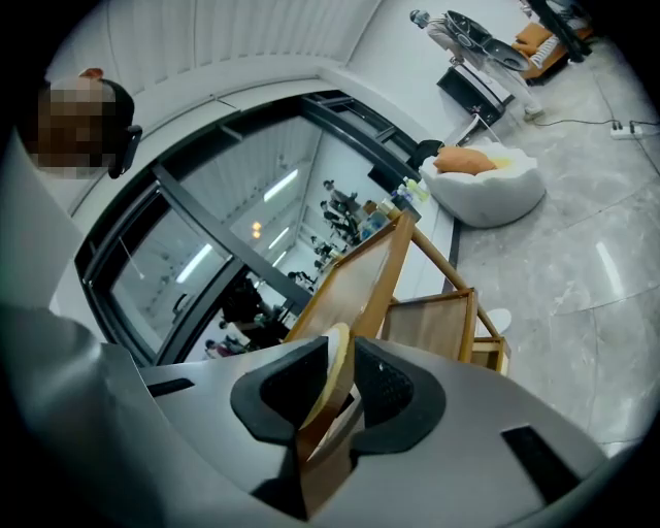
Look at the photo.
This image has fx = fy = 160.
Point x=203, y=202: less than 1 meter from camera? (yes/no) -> no
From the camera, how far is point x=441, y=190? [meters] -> 0.828
